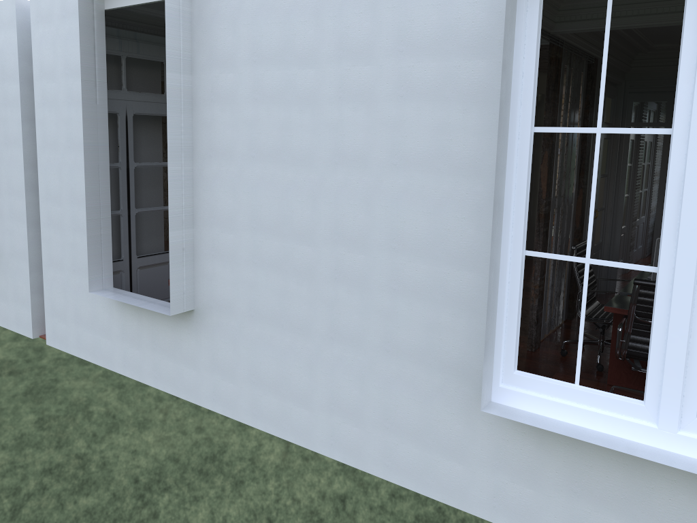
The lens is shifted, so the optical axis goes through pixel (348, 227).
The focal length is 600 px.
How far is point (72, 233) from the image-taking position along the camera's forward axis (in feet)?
16.4

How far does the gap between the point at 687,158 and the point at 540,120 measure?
25.3 ft

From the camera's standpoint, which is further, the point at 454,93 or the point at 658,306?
the point at 454,93

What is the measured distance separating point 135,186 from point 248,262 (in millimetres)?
2702

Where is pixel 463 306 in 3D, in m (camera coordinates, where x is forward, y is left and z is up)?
(3.02, -0.58, -0.40)

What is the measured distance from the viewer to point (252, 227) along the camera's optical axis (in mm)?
3802

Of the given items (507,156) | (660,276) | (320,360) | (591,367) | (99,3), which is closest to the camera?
(660,276)

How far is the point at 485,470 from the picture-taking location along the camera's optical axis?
3.05 metres

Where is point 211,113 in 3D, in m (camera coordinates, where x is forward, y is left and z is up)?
(3.91, 0.89, 0.74)

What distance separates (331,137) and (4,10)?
12.2ft

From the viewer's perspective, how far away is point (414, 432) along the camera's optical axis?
10.7ft

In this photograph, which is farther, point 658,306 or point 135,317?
point 135,317

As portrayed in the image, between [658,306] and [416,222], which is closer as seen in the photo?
[658,306]

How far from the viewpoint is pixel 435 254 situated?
3.08 m

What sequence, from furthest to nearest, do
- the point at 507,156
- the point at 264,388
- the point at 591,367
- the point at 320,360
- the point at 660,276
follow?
the point at 591,367 → the point at 264,388 → the point at 320,360 → the point at 507,156 → the point at 660,276

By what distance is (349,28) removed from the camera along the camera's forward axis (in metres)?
3.24

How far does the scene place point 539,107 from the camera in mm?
9637

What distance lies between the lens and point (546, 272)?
573 cm

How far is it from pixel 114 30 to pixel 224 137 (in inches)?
87.9

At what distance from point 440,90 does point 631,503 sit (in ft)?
6.81

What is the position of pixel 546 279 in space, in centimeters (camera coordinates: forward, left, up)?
(577, -190, -50)

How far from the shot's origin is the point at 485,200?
2898 millimetres

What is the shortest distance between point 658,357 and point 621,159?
577cm
